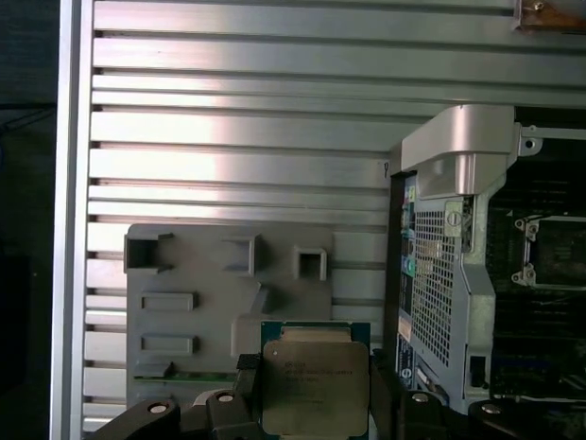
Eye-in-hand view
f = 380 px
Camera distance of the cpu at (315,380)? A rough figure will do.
Approximately 6 in
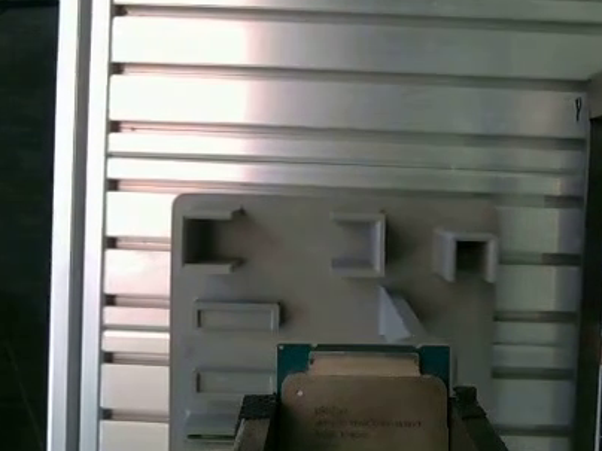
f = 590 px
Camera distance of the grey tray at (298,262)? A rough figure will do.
Approximately 16 in
